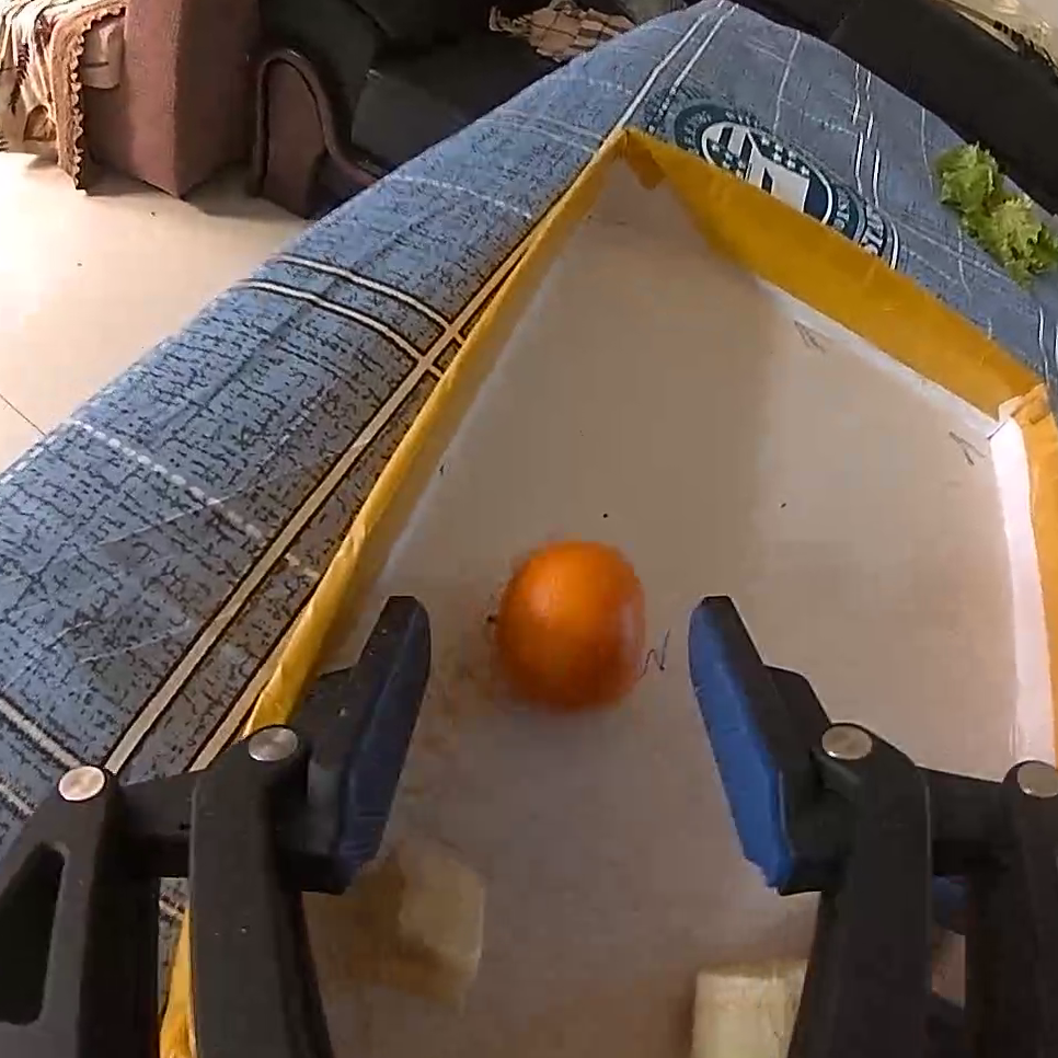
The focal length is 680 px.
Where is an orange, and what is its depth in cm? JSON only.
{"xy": [573, 623], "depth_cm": 13.0}
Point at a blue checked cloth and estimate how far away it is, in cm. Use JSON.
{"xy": [127, 555], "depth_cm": 12.5}
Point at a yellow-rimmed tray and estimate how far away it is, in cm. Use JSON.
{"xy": [839, 271], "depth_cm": 26.1}
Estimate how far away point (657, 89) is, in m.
0.357
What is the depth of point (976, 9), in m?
1.159
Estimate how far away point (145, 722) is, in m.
0.110
